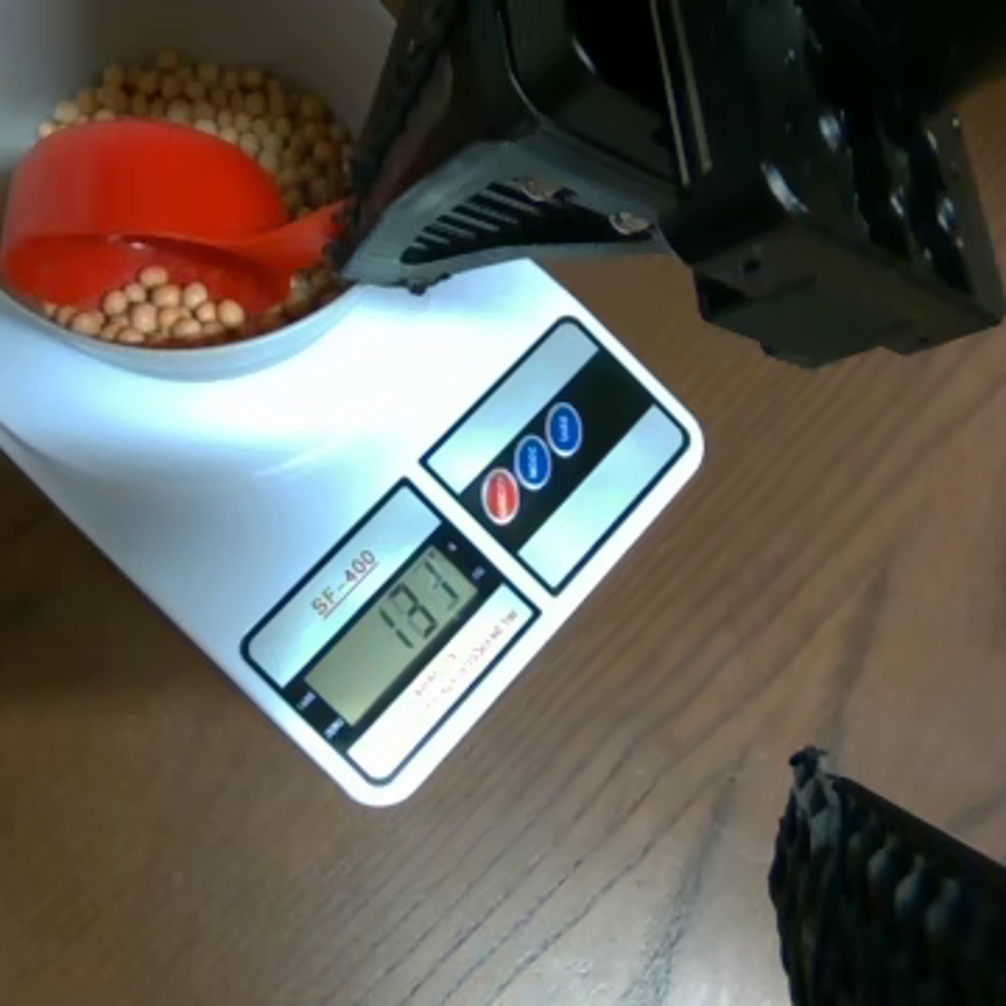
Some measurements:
| object width the display at column 420, row 604 | 0.8 inches. |
| true distance the display at column 420, row 604 to the red scoop at column 141, row 194 | 5.2 inches. |
| farther from viewpoint the red scoop at column 141, row 194 vs the white scale at column 373, row 504 | The white scale. |
| longest extent of the display at column 420, row 604 | 2.0 inches. |
| camera depth of the display at column 420, row 604 | 10.0 inches. |
